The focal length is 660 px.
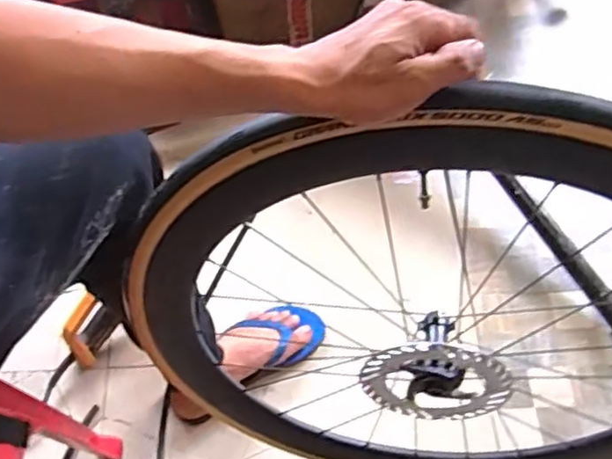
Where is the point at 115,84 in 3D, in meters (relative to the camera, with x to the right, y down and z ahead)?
(-0.112, -0.084, 0.396)

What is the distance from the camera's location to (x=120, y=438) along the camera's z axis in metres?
0.973

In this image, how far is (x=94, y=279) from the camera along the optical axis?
2.308 ft

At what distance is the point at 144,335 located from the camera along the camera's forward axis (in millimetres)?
738

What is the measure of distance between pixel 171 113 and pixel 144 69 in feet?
0.134

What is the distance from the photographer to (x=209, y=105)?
0.434 meters

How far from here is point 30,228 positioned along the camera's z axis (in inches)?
22.46

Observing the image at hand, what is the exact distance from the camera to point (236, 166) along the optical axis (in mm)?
531

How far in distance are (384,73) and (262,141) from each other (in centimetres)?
12.2

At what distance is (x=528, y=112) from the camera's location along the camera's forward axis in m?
0.453

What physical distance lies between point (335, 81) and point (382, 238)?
728 mm

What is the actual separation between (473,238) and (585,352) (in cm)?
26.4

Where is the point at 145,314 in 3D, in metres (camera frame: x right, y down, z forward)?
(-0.173, 0.093, 0.709)

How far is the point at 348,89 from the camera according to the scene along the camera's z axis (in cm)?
43.0

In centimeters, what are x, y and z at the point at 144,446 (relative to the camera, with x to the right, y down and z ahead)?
(-24.0, 32.4, 96.3)

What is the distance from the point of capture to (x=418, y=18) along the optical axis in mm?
432

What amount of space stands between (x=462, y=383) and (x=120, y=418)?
0.548 metres

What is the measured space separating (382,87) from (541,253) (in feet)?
2.578
